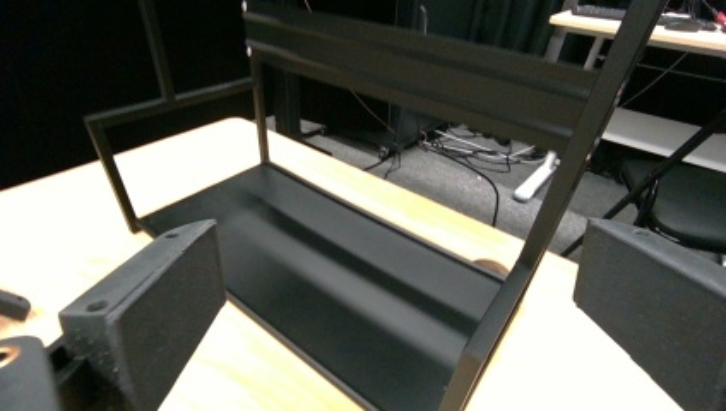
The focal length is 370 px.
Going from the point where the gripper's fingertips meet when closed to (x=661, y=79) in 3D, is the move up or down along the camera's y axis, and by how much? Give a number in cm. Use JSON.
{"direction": "up", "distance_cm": 61.1}

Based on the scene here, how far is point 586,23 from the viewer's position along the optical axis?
1.34 metres

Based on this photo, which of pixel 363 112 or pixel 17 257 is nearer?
pixel 17 257

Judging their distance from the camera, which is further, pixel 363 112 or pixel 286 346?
pixel 363 112

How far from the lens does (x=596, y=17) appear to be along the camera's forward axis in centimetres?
144.2

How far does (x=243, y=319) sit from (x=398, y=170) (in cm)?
153.9

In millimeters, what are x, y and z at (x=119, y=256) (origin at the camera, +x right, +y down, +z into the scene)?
(-222, 47, 338)

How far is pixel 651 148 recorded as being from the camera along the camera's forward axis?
158.6 cm

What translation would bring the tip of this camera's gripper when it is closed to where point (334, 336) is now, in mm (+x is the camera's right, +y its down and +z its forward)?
(-31, 97, 180)

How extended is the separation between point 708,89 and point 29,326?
2.39 metres

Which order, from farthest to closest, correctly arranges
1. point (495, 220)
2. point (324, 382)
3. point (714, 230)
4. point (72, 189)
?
point (495, 220), point (714, 230), point (72, 189), point (324, 382)

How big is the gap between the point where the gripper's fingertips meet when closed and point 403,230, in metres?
0.29

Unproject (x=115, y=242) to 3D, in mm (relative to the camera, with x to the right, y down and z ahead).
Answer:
(-235, 35, 353)

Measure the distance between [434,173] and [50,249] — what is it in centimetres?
159.1

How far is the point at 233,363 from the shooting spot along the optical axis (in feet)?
0.89

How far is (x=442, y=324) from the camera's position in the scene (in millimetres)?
311

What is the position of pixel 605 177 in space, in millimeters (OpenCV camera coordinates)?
(1242, -143, 1891)

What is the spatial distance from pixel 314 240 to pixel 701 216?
960 millimetres

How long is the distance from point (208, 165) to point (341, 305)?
28.4 cm

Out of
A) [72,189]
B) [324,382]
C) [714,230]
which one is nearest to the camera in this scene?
[324,382]

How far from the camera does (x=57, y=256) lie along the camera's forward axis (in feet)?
1.09

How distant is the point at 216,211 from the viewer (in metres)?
0.40

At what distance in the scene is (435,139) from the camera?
211.8cm

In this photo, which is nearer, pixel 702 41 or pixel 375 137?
pixel 702 41

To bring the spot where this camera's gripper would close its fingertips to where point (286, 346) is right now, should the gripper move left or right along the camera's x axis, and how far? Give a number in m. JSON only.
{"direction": "left", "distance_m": 0.067}

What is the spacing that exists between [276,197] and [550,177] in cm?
175.1

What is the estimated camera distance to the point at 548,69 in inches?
9.12
